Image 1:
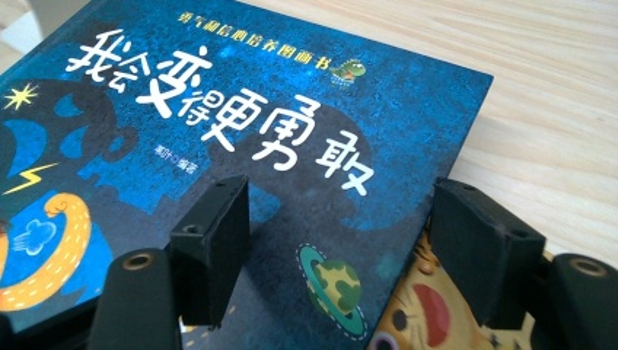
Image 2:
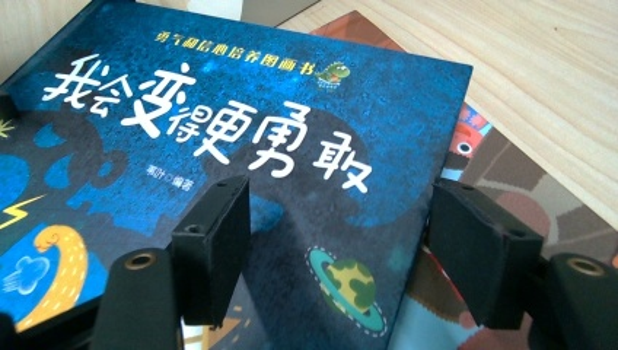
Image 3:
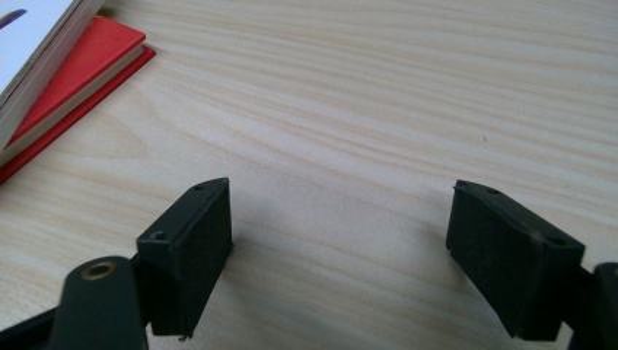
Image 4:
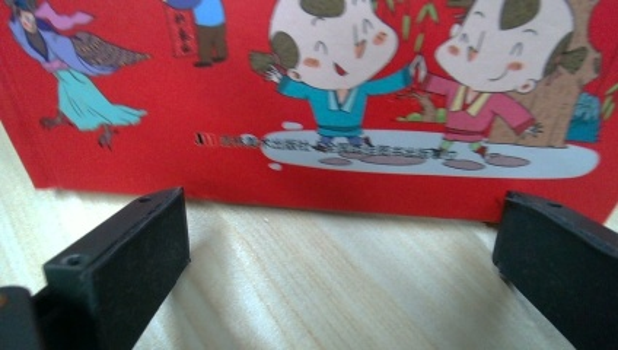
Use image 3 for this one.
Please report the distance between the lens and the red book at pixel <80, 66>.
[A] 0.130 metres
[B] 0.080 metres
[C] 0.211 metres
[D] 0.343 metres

A

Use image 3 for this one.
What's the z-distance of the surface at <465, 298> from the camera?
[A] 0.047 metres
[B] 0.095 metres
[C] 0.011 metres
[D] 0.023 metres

B

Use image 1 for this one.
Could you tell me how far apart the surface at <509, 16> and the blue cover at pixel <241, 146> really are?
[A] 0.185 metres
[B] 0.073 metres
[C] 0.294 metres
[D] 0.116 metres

A

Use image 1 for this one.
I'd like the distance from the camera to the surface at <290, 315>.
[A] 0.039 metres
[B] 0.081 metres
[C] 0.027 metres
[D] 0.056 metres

B

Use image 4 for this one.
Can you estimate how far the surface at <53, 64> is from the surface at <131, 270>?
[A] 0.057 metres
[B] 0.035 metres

A

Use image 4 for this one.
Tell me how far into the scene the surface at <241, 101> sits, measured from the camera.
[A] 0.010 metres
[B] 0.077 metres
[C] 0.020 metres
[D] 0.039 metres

B

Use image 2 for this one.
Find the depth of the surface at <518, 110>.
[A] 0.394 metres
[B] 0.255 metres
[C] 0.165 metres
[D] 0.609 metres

C

